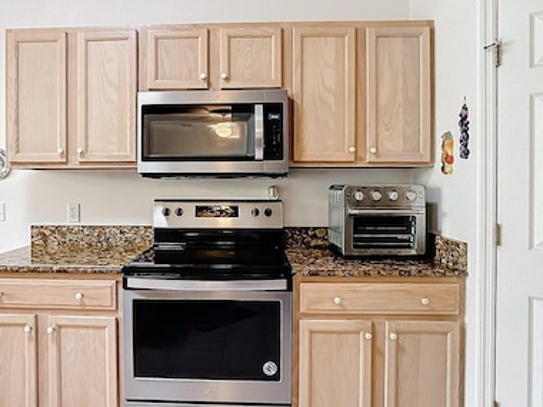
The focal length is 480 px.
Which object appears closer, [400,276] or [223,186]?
[400,276]

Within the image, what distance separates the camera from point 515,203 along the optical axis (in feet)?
6.73

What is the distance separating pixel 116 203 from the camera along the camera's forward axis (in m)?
2.90

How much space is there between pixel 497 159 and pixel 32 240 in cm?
257

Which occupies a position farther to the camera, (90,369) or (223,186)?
(223,186)

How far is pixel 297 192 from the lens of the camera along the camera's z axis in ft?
9.62

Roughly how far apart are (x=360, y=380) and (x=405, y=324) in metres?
0.32

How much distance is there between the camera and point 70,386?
2235mm

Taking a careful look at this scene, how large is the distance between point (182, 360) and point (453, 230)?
140 centimetres

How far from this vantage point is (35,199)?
9.50 feet

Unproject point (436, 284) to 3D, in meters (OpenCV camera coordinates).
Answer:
(0.73, 0.36, 2.26)

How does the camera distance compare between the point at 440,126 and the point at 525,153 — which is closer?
the point at 525,153

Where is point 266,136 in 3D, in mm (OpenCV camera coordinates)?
(-31, -344, 2464)

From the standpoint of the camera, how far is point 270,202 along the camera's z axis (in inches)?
108

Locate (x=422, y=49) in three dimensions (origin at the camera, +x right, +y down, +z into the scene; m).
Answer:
(0.77, -0.79, 2.53)

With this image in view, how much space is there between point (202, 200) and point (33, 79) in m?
1.11

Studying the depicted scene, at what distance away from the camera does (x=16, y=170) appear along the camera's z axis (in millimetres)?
2907

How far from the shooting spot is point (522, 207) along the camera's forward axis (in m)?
2.03

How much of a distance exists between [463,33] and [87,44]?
1.85 meters

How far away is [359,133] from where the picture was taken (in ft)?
8.40

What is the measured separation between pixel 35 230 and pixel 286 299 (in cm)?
166
